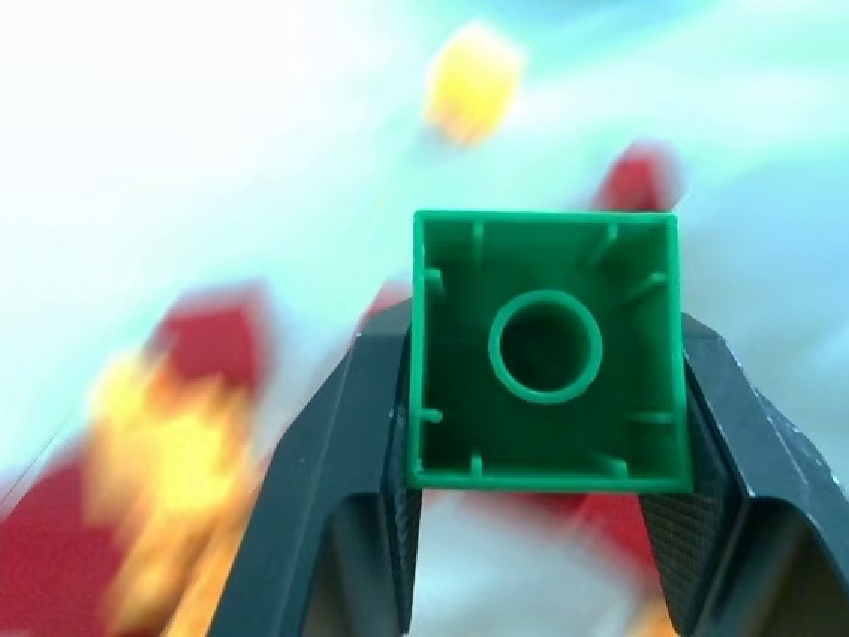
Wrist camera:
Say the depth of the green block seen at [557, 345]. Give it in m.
Measured from the camera, the green block seen at [557, 345] is 0.080 m away.
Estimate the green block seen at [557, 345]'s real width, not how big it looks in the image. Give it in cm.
The width across the green block seen at [557, 345] works out to 3.1 cm.
